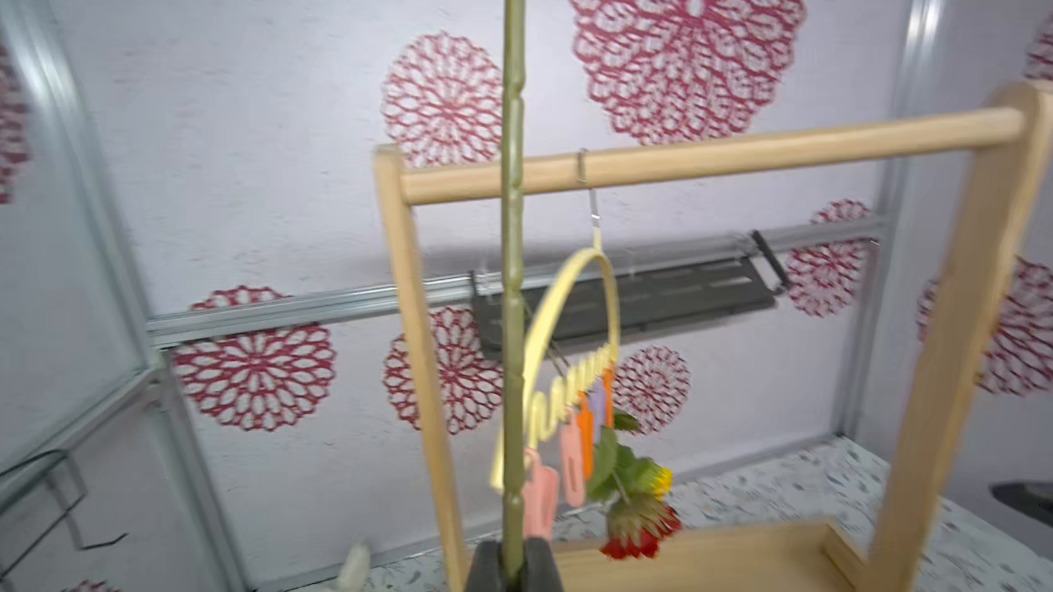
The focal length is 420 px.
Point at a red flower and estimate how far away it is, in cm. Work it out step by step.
Position in the image: (642, 521)
Edge pixels: (609, 556), (661, 502)
Apparent size = √((661 − 609)² + (556 − 502)²) = 75 px
True size ≈ 7.7 cm
Distance = focal length × true size / apparent size = 420 × 7.7 / 75 = 43.1 cm
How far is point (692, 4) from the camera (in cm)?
60.2
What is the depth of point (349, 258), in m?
0.576
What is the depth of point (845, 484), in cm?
77.9
